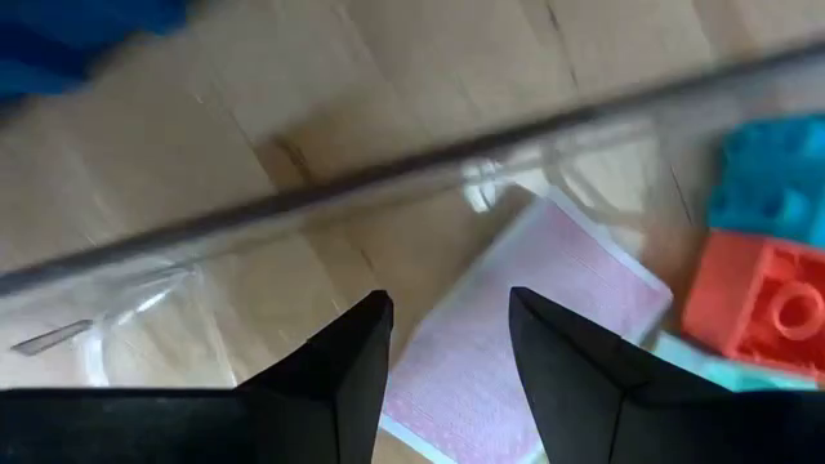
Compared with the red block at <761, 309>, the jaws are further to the left in the image.
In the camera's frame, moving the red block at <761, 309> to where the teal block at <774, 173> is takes 0.4 cm right, 3.9 cm up and 0.1 cm forward.
